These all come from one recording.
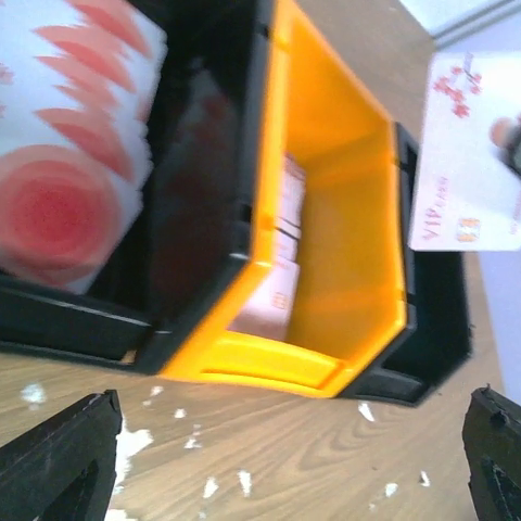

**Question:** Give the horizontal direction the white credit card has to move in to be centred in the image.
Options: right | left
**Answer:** left

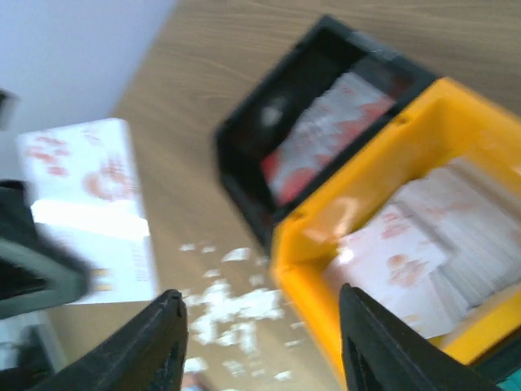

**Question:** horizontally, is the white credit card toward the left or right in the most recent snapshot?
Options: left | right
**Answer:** left

